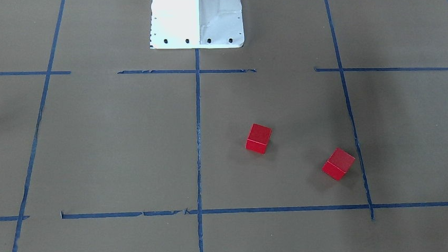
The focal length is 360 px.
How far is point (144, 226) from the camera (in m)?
0.818
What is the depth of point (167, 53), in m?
1.019
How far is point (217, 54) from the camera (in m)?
1.024
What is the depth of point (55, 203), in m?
0.827
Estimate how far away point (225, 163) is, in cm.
88.8
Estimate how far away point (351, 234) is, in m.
0.831
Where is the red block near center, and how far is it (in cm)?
(258, 139), 86.2 cm
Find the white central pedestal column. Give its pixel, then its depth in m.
(187, 11), 1.002 m
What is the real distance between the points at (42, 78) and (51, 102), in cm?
8.7
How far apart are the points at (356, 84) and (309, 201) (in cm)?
38.4
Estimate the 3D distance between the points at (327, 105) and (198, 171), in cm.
39.0
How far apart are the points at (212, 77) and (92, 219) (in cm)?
48.1
